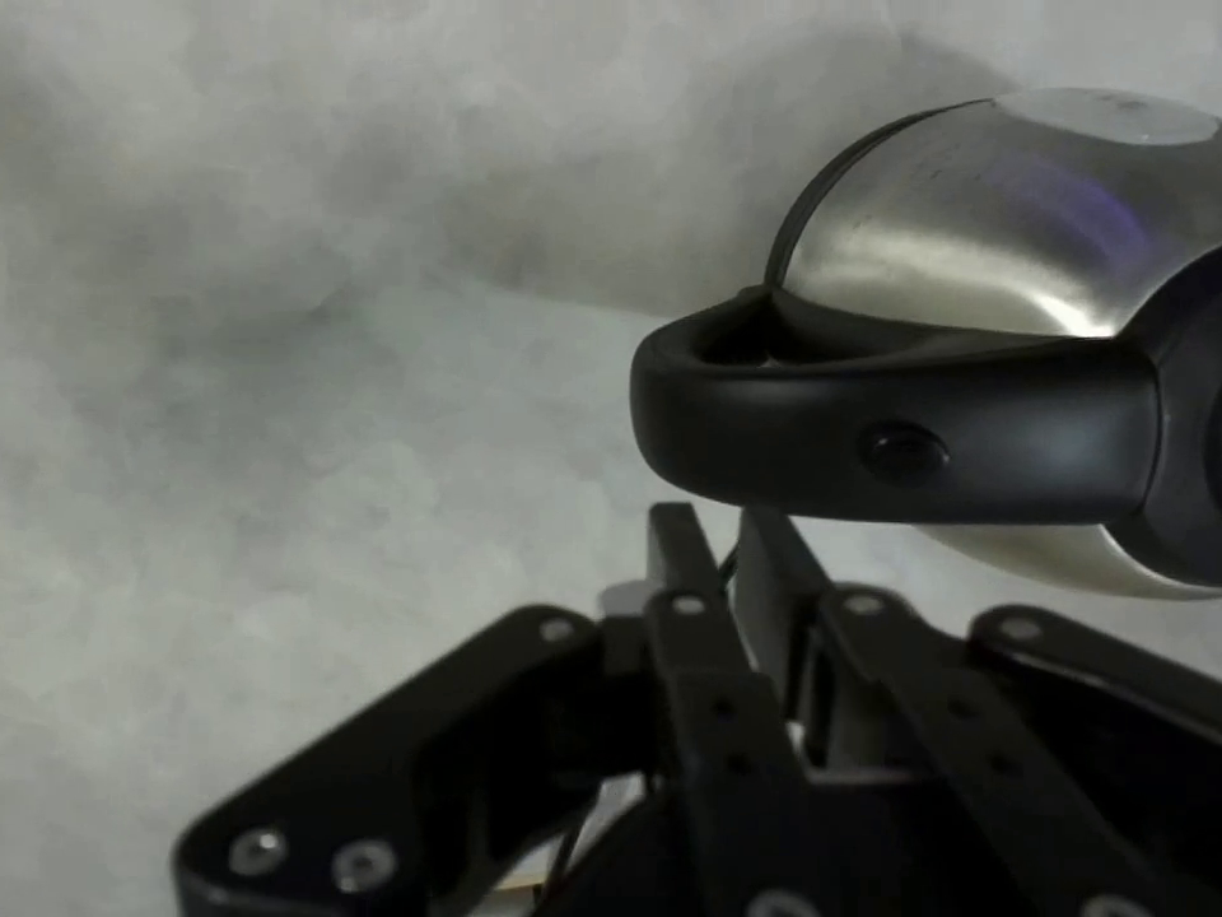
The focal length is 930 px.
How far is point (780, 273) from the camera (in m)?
0.392
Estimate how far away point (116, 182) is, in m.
0.428
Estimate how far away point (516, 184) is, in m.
0.415
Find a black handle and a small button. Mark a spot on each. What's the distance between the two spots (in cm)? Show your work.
Black handle: at (798, 428), depth ~ 21.0 cm
Small button: at (904, 452), depth ~ 20.4 cm
Gap in the image plane ~ 2.2 cm
Depth gap = 21.0 - 20.4 = 0.6 cm
Straight-line distance = sqrt(gap in the image plane**2 + depth gap**2) = sqrt(2.2**2 + 0.6**2) = 2.3 cm
